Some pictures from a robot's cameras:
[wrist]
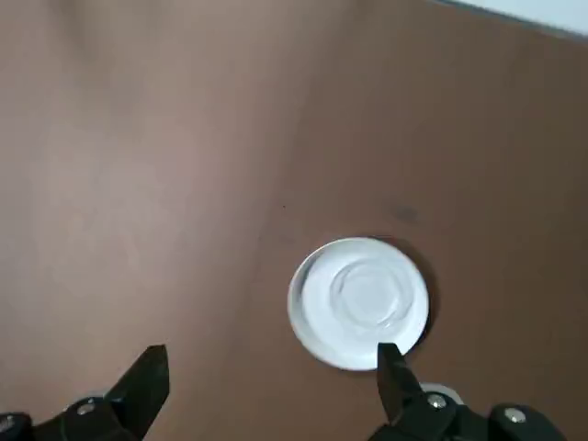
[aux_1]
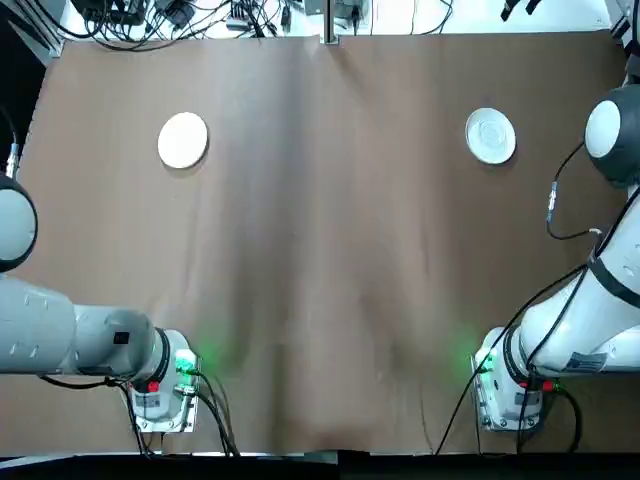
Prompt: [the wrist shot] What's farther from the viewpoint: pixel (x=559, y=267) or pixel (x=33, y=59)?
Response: pixel (x=33, y=59)

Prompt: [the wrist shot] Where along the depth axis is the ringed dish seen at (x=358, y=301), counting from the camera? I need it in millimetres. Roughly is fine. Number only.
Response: 492

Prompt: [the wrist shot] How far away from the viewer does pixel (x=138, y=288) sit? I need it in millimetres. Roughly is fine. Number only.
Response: 544

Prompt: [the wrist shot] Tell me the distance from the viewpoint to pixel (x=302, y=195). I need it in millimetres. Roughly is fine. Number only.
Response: 487

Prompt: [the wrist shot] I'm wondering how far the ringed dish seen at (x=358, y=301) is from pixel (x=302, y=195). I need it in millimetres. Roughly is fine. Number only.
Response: 166

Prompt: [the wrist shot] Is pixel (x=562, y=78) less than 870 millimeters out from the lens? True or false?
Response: true

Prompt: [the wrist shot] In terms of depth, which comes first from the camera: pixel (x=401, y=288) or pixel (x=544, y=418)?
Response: pixel (x=544, y=418)

